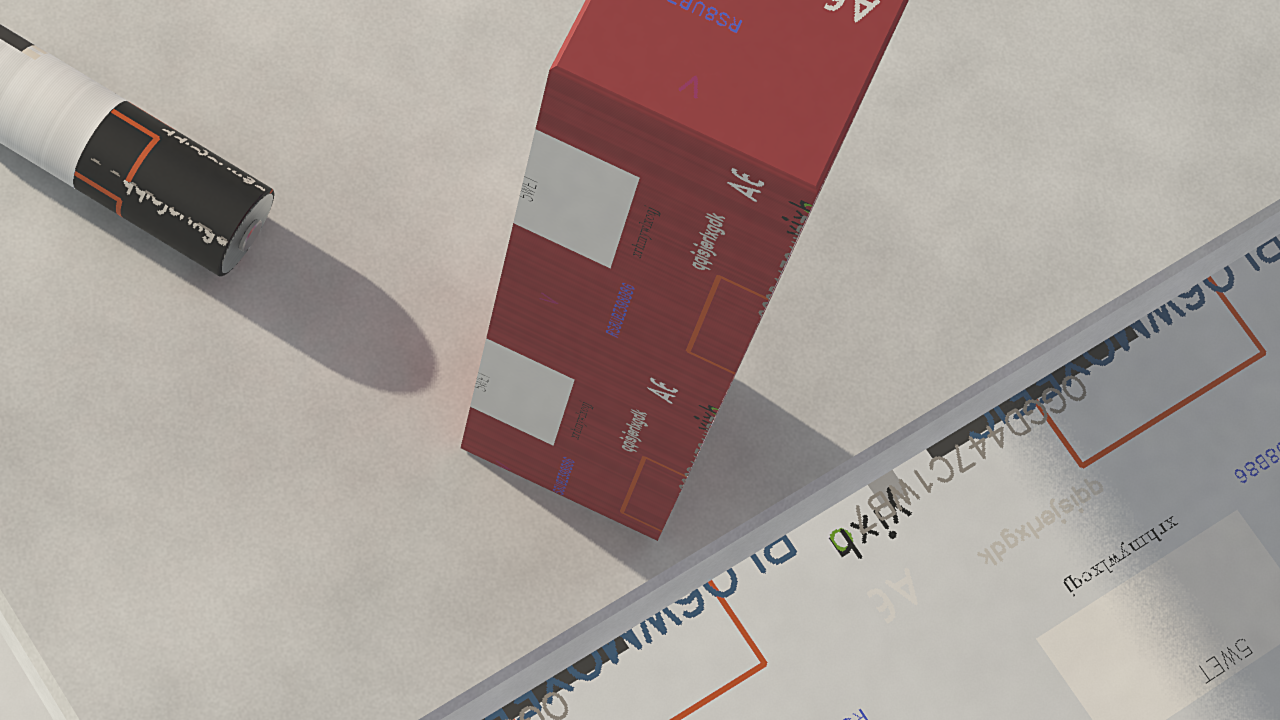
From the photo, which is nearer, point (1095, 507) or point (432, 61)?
point (432, 61)

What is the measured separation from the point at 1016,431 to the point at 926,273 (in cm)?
76.6

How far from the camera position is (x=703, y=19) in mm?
461

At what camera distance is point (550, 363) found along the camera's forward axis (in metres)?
0.557

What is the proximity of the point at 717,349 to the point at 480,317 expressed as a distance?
0.392 feet

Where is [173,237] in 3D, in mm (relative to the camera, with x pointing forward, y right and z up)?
(612, -94, 25)

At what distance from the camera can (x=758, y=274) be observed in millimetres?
487

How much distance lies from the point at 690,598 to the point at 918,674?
0.108 metres

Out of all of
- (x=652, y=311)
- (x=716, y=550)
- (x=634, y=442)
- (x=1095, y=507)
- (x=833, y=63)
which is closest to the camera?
(x=833, y=63)

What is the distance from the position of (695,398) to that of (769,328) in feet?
0.319

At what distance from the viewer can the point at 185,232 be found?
0.610m

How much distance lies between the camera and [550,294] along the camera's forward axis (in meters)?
0.529

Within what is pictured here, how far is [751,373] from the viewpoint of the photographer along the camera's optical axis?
633mm

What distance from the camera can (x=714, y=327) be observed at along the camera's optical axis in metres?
0.512

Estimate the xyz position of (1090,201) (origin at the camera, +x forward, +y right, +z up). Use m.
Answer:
(0.658, 0.098, 0.034)

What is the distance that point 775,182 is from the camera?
45.6cm

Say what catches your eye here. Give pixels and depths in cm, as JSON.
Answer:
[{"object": "battery", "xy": [127, 158], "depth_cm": 60.9}]

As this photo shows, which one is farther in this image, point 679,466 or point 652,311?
point 679,466
